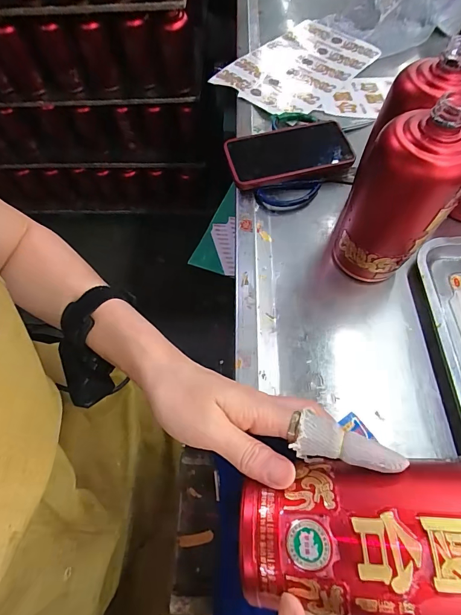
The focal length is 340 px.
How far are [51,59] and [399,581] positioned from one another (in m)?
1.117

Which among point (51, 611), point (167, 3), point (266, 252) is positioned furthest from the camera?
point (167, 3)

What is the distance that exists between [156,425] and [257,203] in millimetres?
313

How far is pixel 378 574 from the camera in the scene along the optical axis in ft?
0.573

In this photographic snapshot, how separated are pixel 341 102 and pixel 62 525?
2.201 ft

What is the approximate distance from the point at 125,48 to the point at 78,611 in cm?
102.1

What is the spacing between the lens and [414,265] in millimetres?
394

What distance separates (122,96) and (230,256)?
0.565 m

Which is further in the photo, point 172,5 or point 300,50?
point 172,5

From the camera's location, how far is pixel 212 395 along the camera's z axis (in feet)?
0.737

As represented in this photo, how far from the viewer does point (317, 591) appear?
0.182m

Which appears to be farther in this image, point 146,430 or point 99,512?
point 146,430

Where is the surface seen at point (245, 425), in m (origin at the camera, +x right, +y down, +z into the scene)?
(0.010, 0.076, 0.226)

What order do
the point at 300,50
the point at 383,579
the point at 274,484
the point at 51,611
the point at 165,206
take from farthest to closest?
the point at 165,206, the point at 300,50, the point at 51,611, the point at 274,484, the point at 383,579

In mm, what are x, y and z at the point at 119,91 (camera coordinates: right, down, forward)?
(-294, -570, 884)

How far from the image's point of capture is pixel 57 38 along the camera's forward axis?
0.783m

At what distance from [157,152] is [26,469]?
1.065 meters

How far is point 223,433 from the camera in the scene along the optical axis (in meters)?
0.217

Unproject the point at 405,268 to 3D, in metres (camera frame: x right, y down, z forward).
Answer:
(0.202, -0.046, 0.395)

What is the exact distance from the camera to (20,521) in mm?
190

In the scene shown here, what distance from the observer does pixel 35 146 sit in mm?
1050

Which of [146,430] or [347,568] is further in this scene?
[146,430]

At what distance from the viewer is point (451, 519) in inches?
7.03
